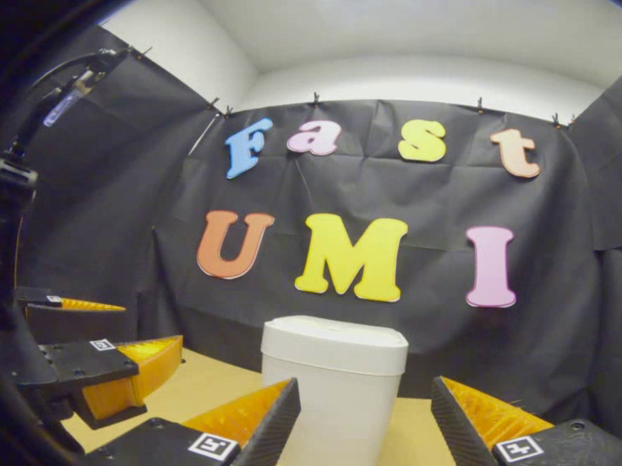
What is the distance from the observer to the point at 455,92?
4.543 ft

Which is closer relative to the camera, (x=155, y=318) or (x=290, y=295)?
(x=290, y=295)

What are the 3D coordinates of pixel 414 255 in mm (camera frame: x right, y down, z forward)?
(331, 79, 820)

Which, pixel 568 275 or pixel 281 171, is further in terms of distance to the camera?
pixel 281 171

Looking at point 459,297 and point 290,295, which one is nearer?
point 459,297

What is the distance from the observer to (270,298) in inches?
35.94

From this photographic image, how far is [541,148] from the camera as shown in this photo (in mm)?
757

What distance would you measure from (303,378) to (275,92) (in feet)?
7.531

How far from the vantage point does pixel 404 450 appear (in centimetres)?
34.8

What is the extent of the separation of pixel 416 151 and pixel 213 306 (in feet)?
3.400

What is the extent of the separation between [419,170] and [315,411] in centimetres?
94.1

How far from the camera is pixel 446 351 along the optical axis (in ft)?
2.180

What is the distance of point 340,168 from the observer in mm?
1037

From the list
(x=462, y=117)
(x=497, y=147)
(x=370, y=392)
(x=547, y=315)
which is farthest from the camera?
(x=462, y=117)

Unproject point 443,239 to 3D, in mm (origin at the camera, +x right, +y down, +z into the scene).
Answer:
(428, 16, 807)

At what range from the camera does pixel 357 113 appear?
1.158 meters

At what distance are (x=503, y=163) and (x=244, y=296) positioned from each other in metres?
1.126

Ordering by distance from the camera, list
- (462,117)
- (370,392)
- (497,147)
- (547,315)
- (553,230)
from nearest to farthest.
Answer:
1. (370,392)
2. (547,315)
3. (553,230)
4. (497,147)
5. (462,117)

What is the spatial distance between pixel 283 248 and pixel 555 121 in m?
1.424

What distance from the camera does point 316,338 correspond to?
30.7cm

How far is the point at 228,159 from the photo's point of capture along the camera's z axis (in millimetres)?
1252

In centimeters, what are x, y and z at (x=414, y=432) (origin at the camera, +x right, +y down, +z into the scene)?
(21.0, 52.2, 42.4)

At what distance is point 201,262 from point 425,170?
0.966 m
